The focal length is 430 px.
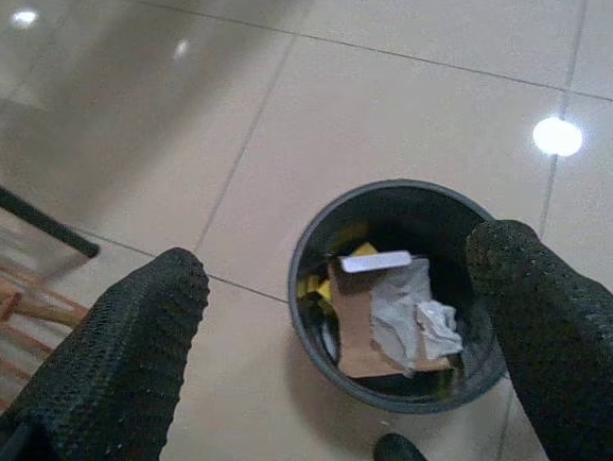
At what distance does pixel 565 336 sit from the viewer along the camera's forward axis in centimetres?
6.6

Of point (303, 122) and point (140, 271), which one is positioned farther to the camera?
point (303, 122)

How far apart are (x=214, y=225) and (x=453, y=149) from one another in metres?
0.46

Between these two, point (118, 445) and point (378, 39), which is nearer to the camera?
point (118, 445)

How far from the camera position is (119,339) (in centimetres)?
6.5

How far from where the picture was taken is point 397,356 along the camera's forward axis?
1.853 ft

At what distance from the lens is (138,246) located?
773 millimetres

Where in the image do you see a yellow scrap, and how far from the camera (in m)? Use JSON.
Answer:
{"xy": [325, 290], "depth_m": 0.605}

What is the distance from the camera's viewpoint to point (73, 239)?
710mm

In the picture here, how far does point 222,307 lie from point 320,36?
0.59 meters

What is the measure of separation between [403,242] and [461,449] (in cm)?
31.1

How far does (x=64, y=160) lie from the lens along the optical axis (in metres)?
0.85

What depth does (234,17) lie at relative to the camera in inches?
36.84

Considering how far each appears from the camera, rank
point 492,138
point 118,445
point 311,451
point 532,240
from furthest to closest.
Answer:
point 492,138 → point 311,451 → point 532,240 → point 118,445

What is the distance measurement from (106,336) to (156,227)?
0.76m

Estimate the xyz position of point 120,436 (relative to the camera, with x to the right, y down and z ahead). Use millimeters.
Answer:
(-27, 30, 63)

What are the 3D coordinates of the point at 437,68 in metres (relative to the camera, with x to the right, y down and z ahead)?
(0.259, -0.319, 0.854)

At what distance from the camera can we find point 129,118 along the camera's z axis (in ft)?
2.86
